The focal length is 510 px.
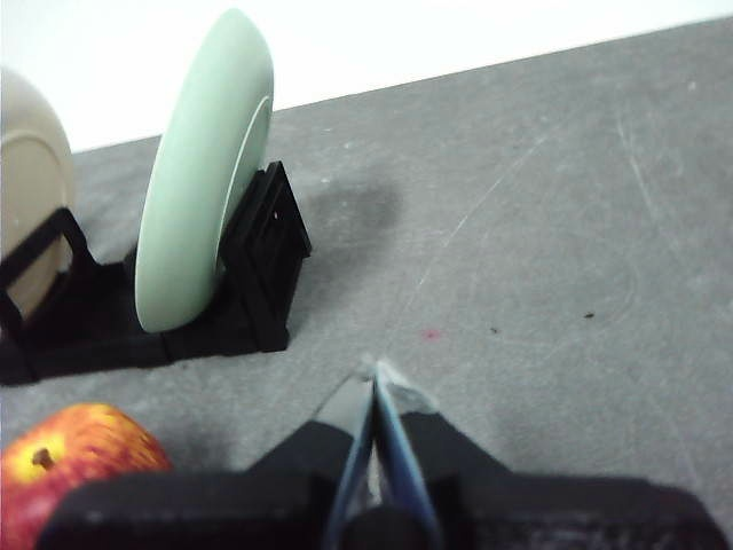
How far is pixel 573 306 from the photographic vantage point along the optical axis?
299 millimetres

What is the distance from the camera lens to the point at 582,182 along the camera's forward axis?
40.5 cm

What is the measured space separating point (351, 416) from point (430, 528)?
29 millimetres

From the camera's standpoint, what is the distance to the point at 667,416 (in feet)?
0.76

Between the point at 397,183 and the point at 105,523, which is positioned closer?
the point at 105,523

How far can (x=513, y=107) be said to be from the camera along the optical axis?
22.24 inches

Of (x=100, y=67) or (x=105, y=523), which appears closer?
(x=105, y=523)

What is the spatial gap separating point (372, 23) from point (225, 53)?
491 millimetres

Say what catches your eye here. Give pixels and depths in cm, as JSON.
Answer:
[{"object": "apple", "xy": [75, 464], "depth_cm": 20.0}]

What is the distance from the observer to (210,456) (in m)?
0.27

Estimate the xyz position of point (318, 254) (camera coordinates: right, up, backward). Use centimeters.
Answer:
(-4.5, 1.5, -40.6)

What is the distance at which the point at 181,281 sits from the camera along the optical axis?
260 millimetres

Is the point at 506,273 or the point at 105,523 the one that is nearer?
the point at 105,523

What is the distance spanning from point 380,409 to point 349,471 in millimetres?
23

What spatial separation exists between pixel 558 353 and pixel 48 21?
778mm

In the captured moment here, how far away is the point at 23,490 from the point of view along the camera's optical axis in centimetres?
19.6

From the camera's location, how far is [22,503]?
0.19m

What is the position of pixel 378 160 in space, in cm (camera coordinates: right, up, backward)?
(0.3, 11.5, -52.9)
